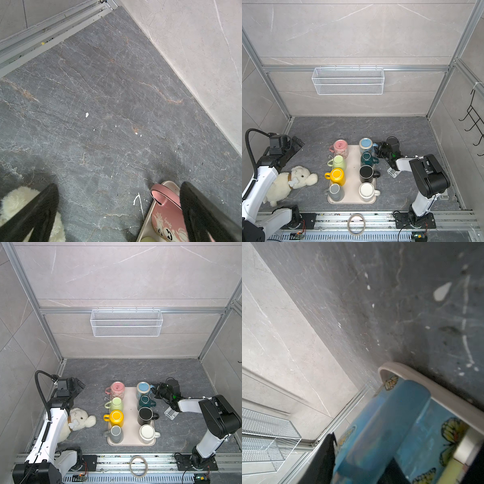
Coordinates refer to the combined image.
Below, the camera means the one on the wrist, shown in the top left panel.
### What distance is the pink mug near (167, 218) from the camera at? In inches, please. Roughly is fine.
It's about 11 inches away.

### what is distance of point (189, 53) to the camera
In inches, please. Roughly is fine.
That's 17 inches.

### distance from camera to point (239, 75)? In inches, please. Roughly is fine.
I'd estimate 16 inches.

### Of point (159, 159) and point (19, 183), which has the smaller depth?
Point (19, 183) is nearer the lens.

